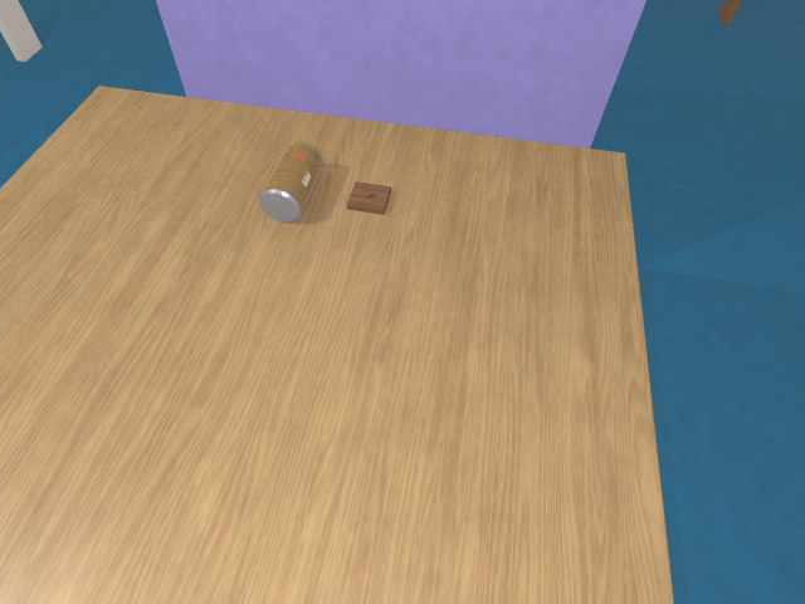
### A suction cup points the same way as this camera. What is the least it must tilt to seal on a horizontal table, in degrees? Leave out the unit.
37

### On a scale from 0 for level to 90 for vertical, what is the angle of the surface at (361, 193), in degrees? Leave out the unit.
0

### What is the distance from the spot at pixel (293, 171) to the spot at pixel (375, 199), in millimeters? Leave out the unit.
134

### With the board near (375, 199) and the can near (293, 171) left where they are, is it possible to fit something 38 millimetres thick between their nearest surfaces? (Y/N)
Y

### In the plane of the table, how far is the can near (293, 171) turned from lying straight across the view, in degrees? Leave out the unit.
78

